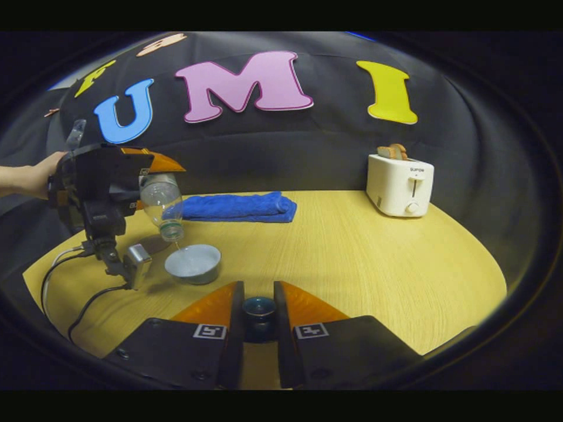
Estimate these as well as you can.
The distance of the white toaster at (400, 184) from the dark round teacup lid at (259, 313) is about 16 inches.
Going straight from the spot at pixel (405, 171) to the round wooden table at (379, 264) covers 9 inches.
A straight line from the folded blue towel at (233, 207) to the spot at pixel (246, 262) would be 9 inches long.
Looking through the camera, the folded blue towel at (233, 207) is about 20 inches away.
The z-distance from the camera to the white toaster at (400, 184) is 15 inches.
